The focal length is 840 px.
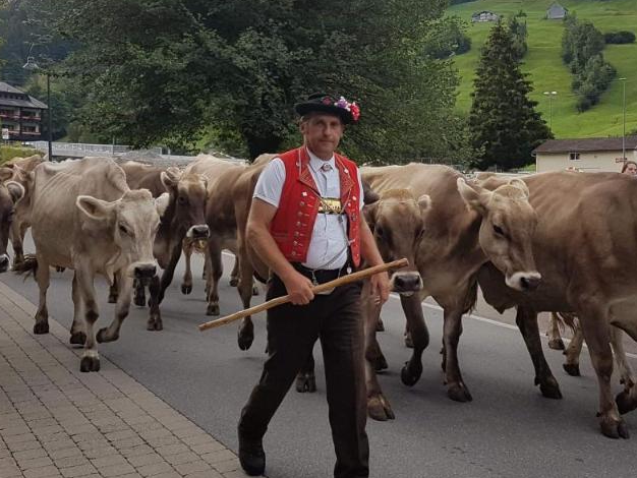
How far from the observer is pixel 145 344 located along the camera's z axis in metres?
9.47

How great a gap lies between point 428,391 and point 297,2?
1775cm

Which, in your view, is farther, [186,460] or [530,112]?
[530,112]

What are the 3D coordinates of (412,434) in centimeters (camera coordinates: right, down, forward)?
(69, 141, 616)

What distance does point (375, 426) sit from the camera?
635 cm

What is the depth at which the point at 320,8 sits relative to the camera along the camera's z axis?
2308 cm

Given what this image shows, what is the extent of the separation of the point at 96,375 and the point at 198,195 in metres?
3.57

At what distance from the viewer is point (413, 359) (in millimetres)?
7553

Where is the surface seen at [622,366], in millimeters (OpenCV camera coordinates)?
(2513, 1053, 6899)

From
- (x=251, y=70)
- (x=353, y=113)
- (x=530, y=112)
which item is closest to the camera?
(x=353, y=113)

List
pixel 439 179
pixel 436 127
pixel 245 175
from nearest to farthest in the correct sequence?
pixel 439 179 → pixel 245 175 → pixel 436 127

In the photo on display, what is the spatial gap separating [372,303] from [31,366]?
4.06 m

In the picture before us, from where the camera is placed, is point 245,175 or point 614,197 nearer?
point 614,197

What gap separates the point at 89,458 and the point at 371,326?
7.44 feet

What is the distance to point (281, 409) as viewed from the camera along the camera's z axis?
22.1 feet

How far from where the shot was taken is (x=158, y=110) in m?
22.9

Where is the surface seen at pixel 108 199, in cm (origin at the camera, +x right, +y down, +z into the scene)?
(-231, -44, 952)

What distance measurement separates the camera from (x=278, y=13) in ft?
72.6

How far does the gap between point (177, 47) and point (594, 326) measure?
1656 centimetres

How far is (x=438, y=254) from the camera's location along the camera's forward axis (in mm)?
7411

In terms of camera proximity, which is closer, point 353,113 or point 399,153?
point 353,113

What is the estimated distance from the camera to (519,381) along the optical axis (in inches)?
308

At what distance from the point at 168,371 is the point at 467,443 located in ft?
10.9
